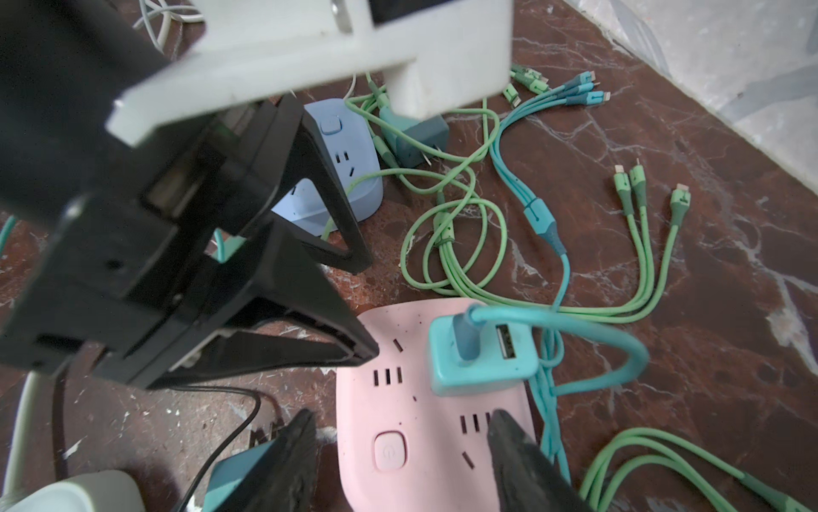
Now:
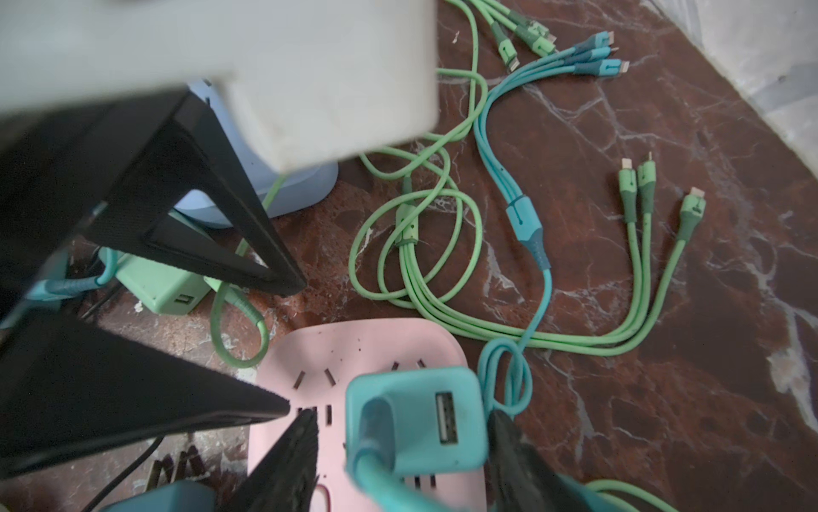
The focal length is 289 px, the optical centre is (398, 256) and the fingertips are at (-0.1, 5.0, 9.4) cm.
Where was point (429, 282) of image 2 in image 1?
[467, 272]
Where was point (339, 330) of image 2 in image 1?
[402, 307]
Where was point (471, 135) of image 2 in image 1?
[488, 157]
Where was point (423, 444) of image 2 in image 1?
[490, 359]
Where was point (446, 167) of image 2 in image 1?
[472, 181]
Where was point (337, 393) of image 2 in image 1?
[405, 356]
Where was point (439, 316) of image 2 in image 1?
[478, 298]
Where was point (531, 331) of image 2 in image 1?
[557, 306]
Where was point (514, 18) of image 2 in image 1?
[512, 67]
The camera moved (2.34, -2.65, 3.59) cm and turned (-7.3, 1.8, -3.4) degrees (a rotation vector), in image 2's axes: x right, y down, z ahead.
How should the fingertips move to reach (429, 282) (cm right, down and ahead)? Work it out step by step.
Same point in image 1: (467, 272)
Lens distortion: small
Without the rotation = (467, 272) rotated by (7.3, -1.8, 3.4) degrees = (458, 239)
Parallax in y = 239 - 282 = -43 px
Pixels from centre = 239 - 256 = -17 px
Depth = (focal length * move down - pixels from centre * move ahead) / parallax = (289 * (-2.65) - (-17) * 3.59) / (-43) = (-765.85 - (-61.03)) / (-43) = -704.82 / (-43) = 16.4 cm
Right of the camera: about 1.8 cm
Down from the camera: about 1.3 cm
Offset = (right, down, depth) - fingertips = (1.8, 1.3, 16.4) - (-0.1, 5.0, 9.4) = (1.9, -3.7, 7.0) cm
Between the fingers? no
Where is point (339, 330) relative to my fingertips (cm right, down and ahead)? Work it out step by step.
Same point in image 1: (402, 307)
Lens distortion: small
Without the rotation = (402, 307) rotated by (7.3, -1.8, 3.4) degrees = (391, 270)
Parallax in y = 270 - 330 = -60 px
Pixels from centre = 270 - 256 = 14 px
Depth = (focal length * move down - pixels from centre * move ahead) / parallax = (289 * (-2.65) - 14 * 3.59) / (-60) = (-765.85 - 50.26) / (-60) = -816.11 / (-60) = 13.6 cm
Right of the camera: about -2.8 cm
Down from the camera: about 3.2 cm
Offset = (right, down, depth) - fingertips = (-2.8, 3.2, 13.6) - (-0.1, 5.0, 9.4) = (-2.7, -1.8, 4.2) cm
Between the fingers? no
